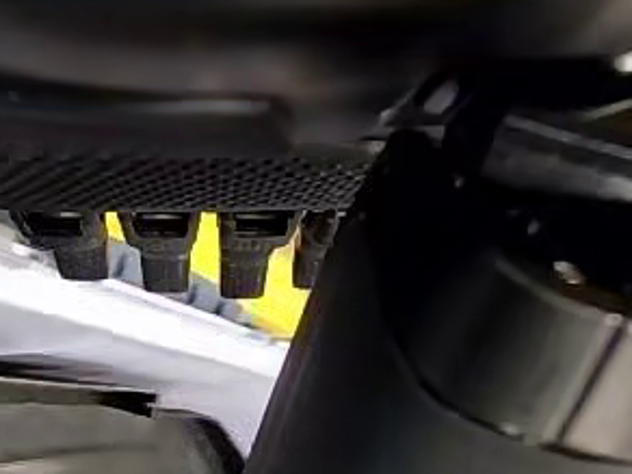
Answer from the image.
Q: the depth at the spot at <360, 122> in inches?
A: 2.4 in.
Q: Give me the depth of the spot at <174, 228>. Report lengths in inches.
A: 4.9 in.
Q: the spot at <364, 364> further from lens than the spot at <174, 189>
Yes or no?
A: No.
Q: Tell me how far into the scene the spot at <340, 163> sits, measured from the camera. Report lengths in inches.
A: 3.3 in.
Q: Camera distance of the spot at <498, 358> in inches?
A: 2.4 in.
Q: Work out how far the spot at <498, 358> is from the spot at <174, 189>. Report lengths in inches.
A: 1.9 in.
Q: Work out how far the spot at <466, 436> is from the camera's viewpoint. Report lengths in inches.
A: 2.4 in.
